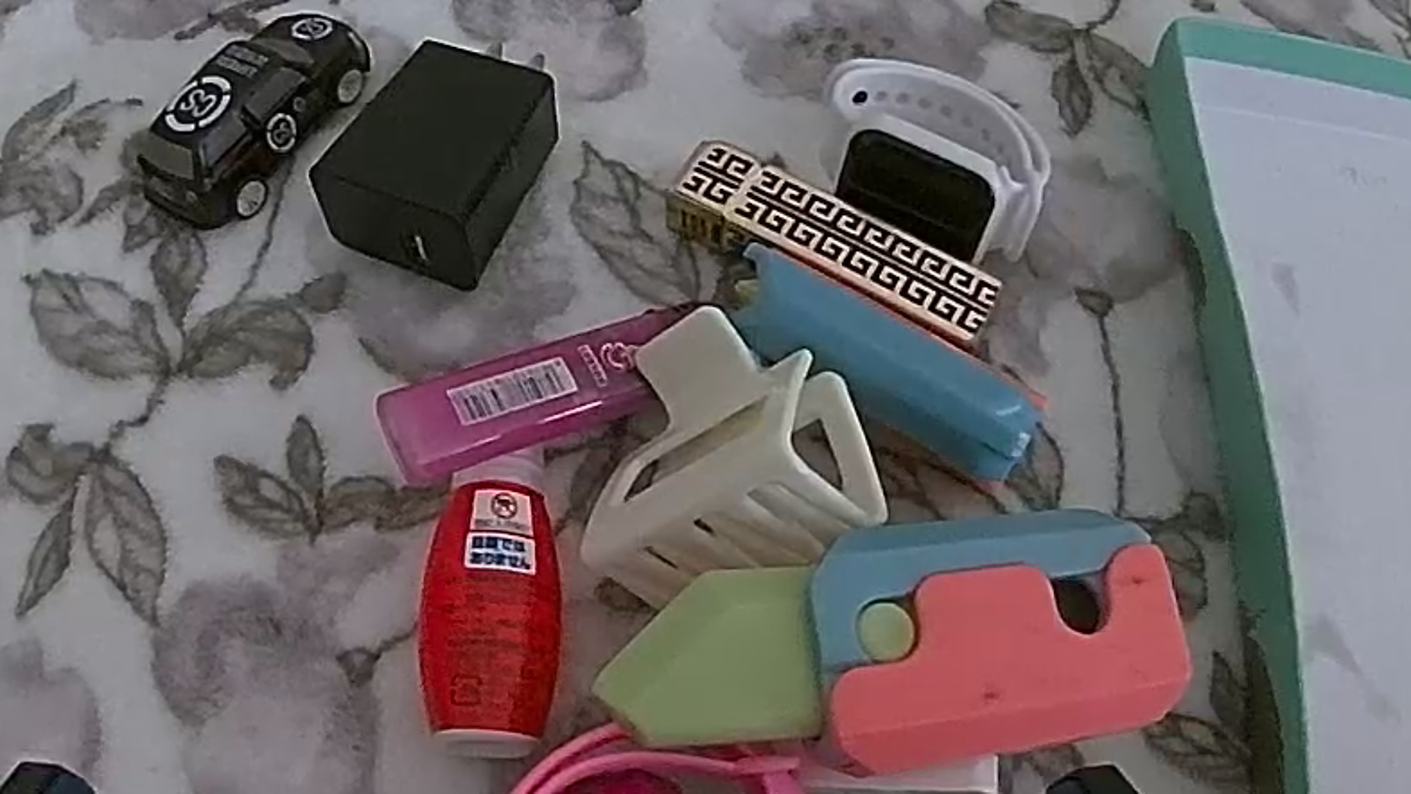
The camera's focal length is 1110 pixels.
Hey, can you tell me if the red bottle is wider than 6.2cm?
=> No
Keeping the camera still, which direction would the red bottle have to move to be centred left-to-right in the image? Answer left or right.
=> right
